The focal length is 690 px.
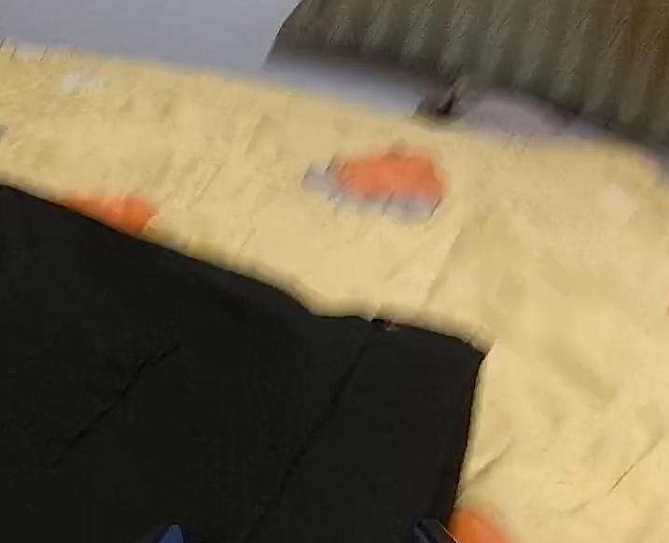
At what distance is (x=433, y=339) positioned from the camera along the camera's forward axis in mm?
252

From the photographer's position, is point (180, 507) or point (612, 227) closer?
point (180, 507)

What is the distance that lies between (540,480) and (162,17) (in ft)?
4.62

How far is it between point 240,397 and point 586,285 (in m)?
0.29

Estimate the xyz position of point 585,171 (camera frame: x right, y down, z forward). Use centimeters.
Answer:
(27.9, -11.8, 74.8)

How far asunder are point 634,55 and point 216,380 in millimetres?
1346

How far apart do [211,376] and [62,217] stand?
5.46 inches

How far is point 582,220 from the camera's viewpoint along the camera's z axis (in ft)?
1.85

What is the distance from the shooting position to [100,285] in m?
0.26

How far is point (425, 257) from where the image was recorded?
0.41 m

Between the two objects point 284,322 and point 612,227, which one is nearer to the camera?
point 284,322

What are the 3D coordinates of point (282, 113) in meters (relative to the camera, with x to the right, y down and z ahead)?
(-0.050, -0.156, 0.677)

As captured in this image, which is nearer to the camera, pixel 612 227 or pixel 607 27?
pixel 612 227

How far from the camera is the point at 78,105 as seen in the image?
0.58m

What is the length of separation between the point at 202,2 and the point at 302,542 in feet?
4.66

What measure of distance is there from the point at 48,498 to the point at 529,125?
1.05 meters

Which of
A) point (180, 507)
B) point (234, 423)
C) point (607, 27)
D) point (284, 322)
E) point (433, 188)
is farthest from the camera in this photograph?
point (607, 27)

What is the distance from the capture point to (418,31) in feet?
4.39

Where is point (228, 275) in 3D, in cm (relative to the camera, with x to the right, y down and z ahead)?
(-4.2, 0.1, 27.5)

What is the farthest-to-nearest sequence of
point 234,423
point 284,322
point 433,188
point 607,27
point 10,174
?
point 607,27 > point 433,188 > point 10,174 > point 284,322 > point 234,423

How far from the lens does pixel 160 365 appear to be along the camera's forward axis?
223mm

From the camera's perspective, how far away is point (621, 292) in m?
0.44

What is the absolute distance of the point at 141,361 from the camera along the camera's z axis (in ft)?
0.73
